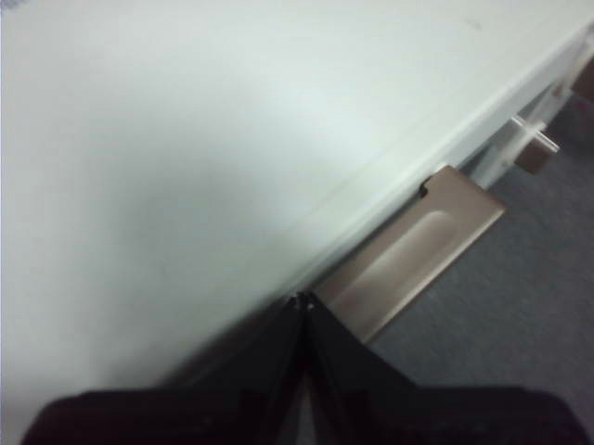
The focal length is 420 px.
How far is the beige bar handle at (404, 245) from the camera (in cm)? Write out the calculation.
Actual size ~ 2.1 cm
Endpoints: (387, 228), (435, 277)
Apparent size = sqrt((435 - 387)**2 + (277 - 228)**2) = 69 px
Distance from the camera = focal length * actual size / apparent size = 420 * 2.1 / 69 = 12.8 cm
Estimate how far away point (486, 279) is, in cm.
32.5
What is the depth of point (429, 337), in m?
0.313
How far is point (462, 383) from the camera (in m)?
0.300
